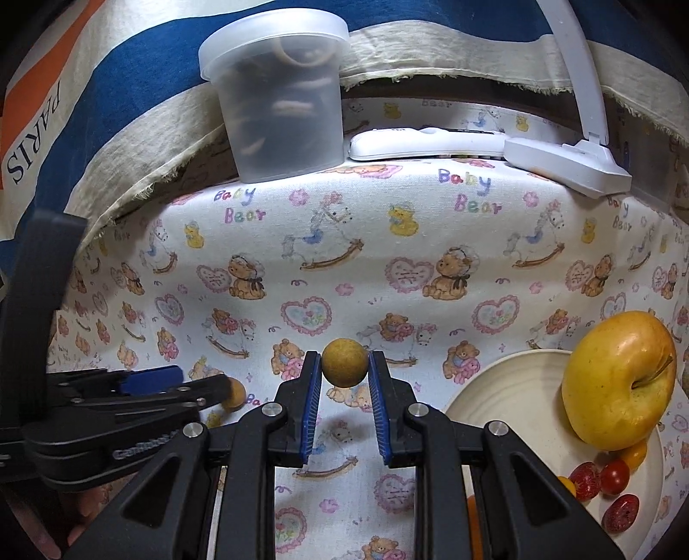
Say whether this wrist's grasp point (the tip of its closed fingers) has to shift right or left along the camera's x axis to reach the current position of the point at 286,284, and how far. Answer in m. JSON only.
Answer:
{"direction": "left", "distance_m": 0.039}

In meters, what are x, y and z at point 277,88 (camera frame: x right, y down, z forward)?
(-0.039, -0.116, 0.116)

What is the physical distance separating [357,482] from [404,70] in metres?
0.27

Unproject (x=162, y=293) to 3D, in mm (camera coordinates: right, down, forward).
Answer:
(-159, 2, 193)

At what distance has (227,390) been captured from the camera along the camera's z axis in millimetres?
161

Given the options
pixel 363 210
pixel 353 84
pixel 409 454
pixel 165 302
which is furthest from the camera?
pixel 165 302

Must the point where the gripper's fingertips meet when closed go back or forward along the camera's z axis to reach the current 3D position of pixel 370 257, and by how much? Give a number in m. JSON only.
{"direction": "forward", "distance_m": 0.022}

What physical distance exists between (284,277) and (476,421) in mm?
158

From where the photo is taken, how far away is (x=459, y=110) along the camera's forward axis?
0.19 m

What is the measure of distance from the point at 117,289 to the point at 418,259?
28.6 centimetres

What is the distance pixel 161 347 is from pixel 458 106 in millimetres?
374

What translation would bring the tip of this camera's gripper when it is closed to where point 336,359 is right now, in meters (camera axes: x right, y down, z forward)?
(-0.005, -0.006, -0.014)

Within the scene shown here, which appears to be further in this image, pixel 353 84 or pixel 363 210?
pixel 353 84

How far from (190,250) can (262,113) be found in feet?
0.34

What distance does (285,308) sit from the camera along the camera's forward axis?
18.2cm

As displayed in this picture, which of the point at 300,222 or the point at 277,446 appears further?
the point at 300,222

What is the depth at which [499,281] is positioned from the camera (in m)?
0.15

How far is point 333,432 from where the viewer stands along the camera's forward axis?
0.16 m

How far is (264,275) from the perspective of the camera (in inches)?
6.57

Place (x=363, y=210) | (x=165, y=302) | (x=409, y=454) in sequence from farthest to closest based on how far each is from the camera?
(x=165, y=302) > (x=363, y=210) > (x=409, y=454)

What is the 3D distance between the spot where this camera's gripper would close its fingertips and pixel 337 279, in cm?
5.5

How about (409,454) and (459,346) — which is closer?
(409,454)

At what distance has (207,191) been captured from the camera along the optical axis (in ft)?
0.52

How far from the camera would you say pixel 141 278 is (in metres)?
0.19

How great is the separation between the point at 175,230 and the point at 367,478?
20.5cm

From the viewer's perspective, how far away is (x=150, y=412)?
3.34 inches

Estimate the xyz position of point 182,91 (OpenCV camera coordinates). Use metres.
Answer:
(-0.111, -0.136, 0.116)
